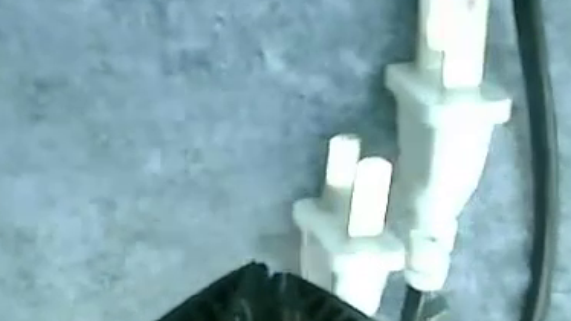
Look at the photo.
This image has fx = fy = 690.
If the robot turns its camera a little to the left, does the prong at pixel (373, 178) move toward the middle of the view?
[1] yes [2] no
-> [2]
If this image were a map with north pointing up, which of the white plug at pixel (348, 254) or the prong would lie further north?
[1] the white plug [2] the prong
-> [2]
